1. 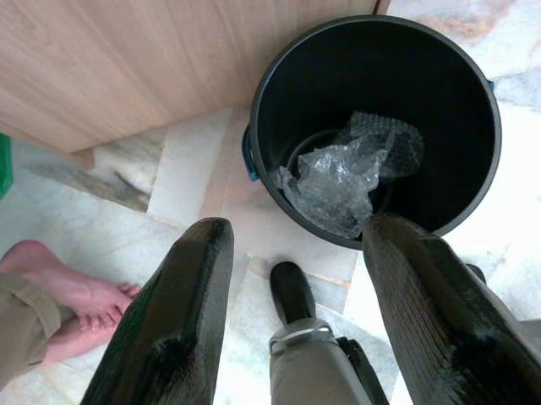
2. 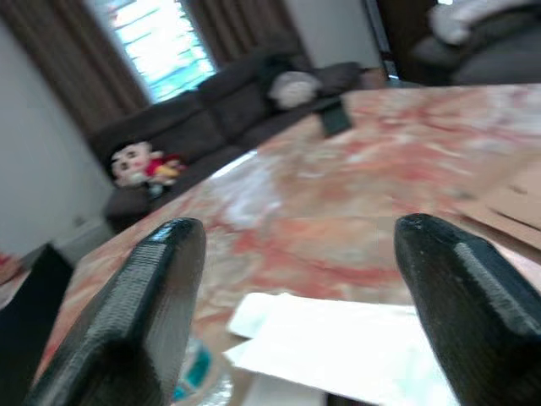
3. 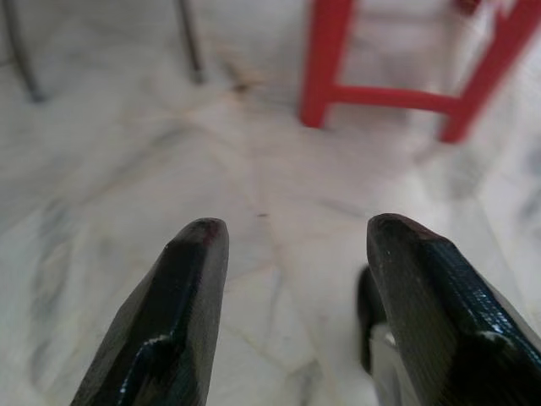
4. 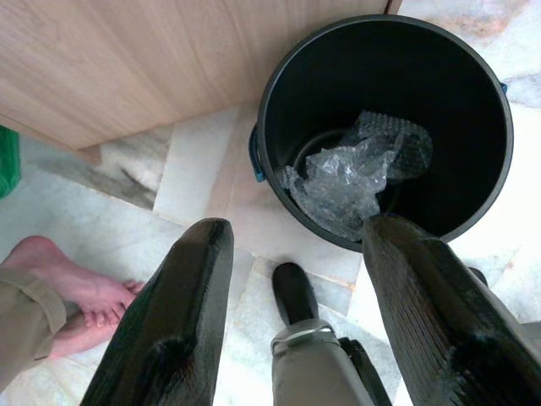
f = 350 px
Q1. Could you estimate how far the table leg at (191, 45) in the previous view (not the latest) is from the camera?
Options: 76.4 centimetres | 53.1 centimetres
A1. 76.4 centimetres

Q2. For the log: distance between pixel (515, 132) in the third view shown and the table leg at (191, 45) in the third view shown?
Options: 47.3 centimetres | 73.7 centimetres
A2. 73.7 centimetres

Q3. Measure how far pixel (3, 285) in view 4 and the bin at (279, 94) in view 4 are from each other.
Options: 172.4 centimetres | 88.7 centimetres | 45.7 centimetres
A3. 45.7 centimetres

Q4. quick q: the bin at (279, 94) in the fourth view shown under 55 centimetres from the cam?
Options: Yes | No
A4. Yes

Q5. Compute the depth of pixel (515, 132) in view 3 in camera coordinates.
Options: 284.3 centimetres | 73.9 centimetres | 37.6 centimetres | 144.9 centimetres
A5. 73.9 centimetres

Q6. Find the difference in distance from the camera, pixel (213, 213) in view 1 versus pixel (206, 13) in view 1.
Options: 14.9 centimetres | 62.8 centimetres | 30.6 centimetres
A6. 30.6 centimetres

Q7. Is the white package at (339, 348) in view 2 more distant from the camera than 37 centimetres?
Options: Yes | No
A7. No

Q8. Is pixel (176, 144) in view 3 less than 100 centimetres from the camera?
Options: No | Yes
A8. Yes

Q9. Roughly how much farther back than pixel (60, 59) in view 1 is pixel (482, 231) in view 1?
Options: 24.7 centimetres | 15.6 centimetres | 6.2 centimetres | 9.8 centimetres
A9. 24.7 centimetres

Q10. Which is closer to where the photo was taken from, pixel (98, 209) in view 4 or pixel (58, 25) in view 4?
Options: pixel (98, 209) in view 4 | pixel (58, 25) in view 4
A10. pixel (58, 25) in view 4

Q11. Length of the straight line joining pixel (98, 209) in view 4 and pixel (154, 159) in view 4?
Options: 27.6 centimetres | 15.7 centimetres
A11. 15.7 centimetres

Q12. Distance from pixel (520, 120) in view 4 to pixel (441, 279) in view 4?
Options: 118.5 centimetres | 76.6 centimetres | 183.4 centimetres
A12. 76.6 centimetres

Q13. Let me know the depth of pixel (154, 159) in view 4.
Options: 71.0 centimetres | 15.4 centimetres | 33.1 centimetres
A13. 71.0 centimetres

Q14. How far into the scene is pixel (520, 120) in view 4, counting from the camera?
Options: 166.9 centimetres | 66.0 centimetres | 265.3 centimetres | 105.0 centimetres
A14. 66.0 centimetres

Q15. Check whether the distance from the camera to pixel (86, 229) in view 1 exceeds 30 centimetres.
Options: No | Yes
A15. Yes

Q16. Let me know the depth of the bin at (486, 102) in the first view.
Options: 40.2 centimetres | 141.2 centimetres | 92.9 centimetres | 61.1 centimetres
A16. 40.2 centimetres

